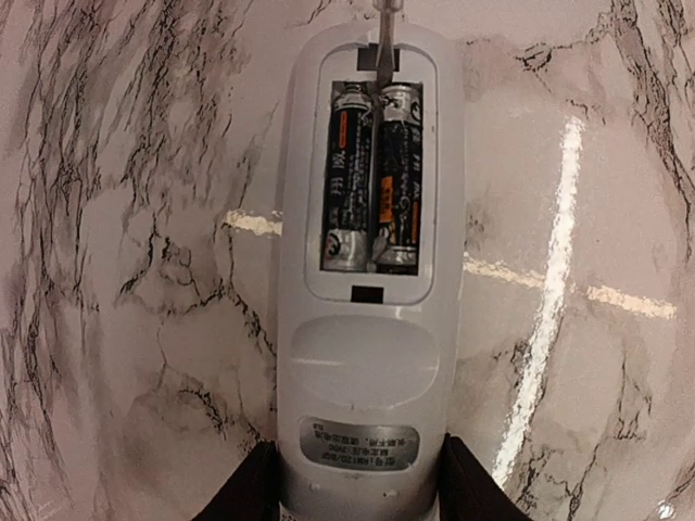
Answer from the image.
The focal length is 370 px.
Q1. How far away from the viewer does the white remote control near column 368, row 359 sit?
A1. 7.8 cm

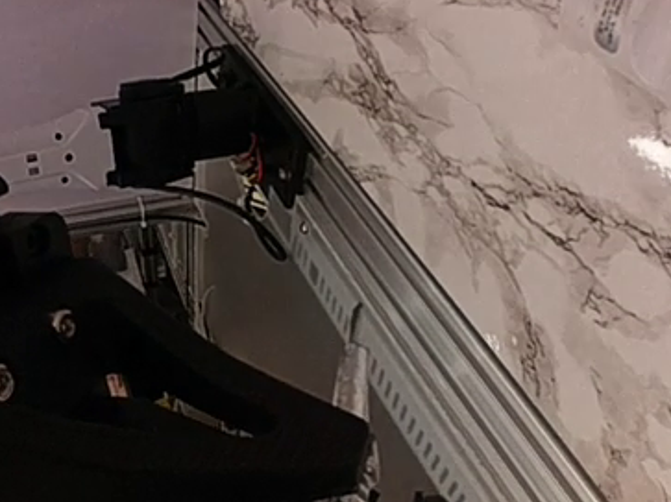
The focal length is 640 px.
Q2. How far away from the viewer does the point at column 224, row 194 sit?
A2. 72.3 cm

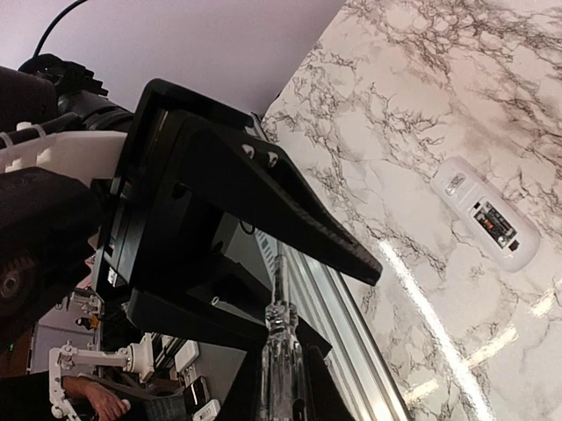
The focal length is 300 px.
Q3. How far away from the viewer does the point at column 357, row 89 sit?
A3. 46.1 cm

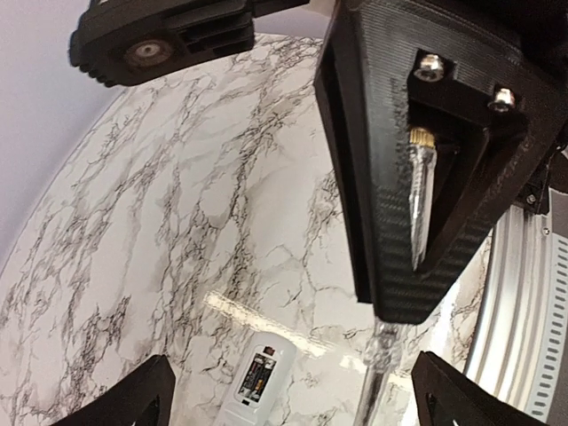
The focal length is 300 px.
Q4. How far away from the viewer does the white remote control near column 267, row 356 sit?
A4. 26.4 cm

